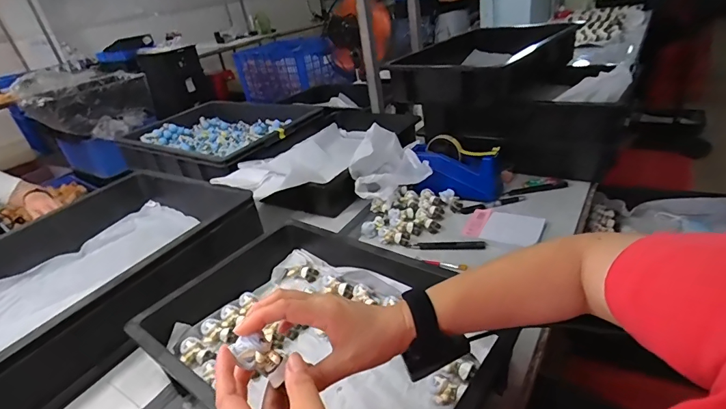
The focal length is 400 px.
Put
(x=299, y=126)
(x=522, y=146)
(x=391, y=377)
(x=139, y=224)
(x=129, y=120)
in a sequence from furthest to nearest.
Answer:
(x=129, y=120) > (x=299, y=126) > (x=139, y=224) > (x=522, y=146) > (x=391, y=377)

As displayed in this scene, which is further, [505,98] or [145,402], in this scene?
[505,98]

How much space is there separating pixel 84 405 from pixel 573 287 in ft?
2.10

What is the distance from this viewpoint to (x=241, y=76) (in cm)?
243.9

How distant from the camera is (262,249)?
29.74 inches

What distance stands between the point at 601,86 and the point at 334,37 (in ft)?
3.88

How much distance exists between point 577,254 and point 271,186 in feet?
2.10

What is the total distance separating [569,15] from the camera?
3.765 ft

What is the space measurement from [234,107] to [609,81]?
1.09 m

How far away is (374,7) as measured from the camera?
1.50 meters

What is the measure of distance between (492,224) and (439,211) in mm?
108

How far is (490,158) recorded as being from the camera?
756mm

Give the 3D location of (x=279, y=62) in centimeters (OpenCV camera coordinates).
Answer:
(-45.5, -77.8, 220.6)

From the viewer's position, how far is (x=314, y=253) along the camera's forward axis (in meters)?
0.71

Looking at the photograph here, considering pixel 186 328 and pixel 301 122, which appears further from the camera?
pixel 301 122

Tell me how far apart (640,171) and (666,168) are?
0.273 feet

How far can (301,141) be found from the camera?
109.4 centimetres

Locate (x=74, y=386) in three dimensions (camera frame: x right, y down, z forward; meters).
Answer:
(-0.419, 0.264, 0.585)

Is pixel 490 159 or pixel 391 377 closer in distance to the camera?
pixel 391 377

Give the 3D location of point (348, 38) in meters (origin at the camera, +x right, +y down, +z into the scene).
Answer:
(-0.055, -0.652, 1.584)

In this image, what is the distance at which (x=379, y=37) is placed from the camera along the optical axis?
5.348 feet

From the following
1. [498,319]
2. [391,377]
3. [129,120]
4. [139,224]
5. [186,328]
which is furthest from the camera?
[129,120]

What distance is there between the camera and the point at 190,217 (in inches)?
35.99
